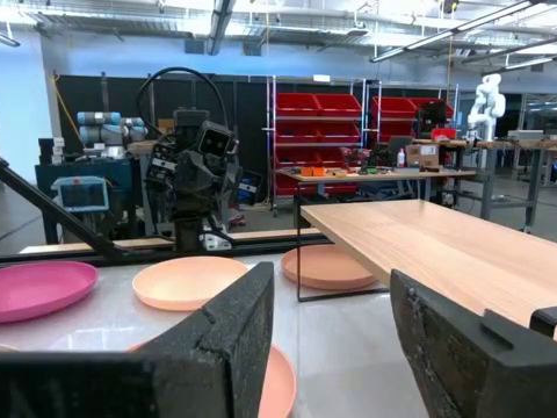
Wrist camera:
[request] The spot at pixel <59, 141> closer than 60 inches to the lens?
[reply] No
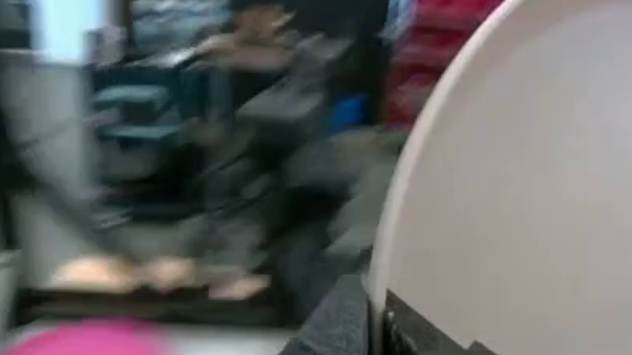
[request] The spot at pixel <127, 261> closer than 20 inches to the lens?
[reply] No
